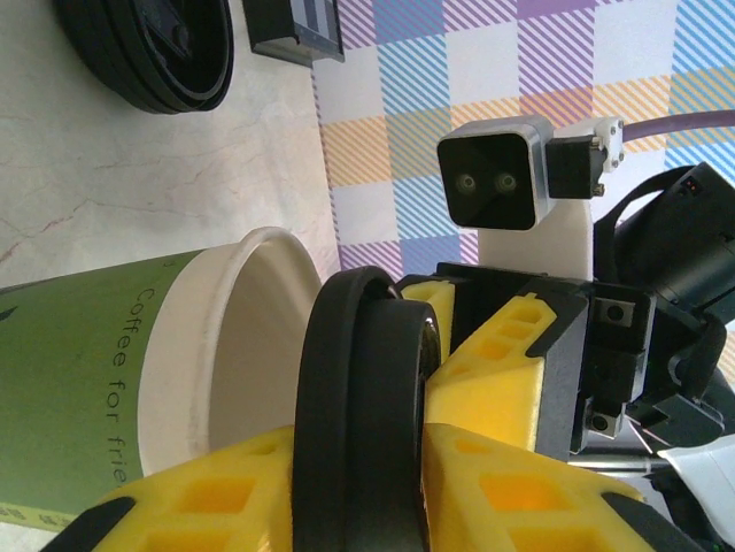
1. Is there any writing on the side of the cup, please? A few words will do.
Yes, there is.
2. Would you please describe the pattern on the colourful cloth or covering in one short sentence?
It has a checked pattern of white, blue, purple and orange squares, many filled with diagonal stripes.
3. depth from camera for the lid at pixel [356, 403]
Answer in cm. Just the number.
8.3
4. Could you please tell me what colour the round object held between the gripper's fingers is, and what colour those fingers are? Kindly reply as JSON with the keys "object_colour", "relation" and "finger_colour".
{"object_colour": "black", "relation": "held between", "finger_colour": "yellow"}
